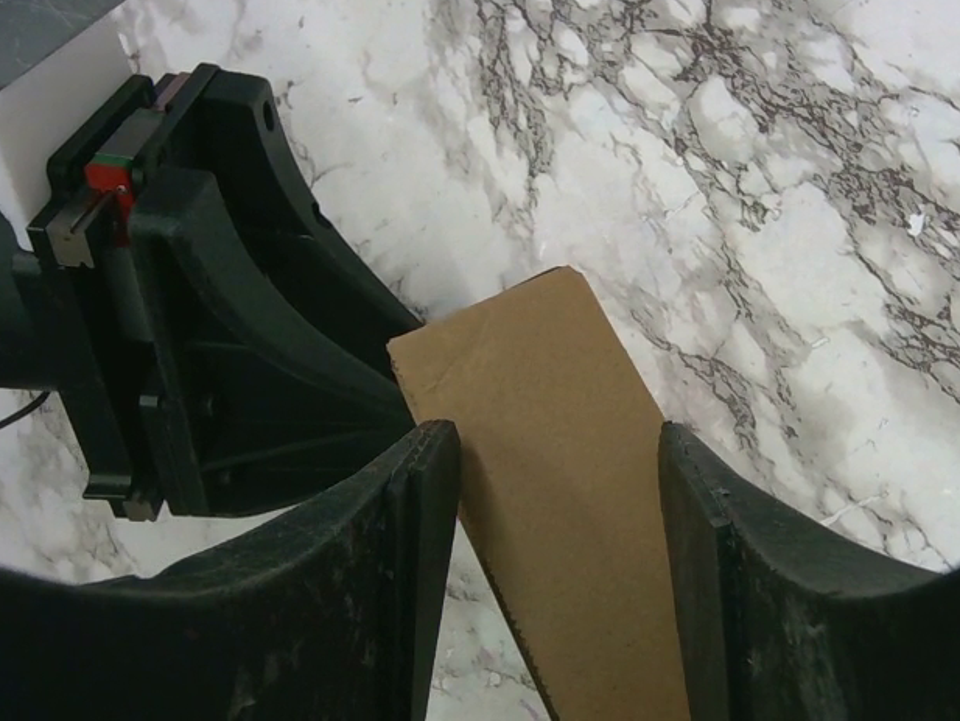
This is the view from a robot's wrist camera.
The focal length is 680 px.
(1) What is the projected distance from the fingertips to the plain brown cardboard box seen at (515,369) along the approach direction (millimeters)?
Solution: 17mm.
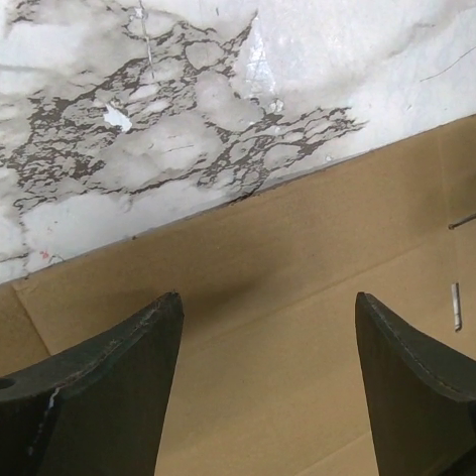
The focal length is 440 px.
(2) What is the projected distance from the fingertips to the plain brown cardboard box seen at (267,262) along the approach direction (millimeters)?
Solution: 26mm.
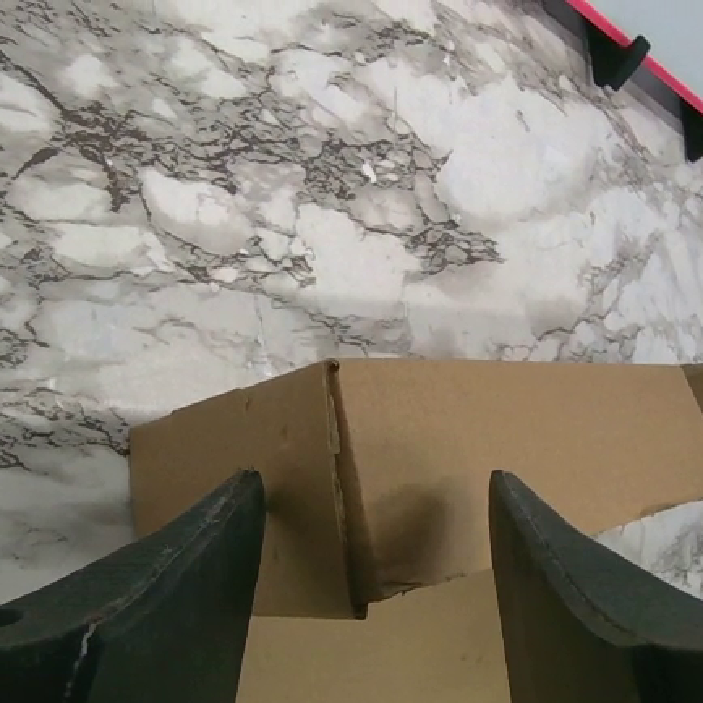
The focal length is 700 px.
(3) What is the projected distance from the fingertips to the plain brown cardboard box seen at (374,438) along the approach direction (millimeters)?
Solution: 7mm.
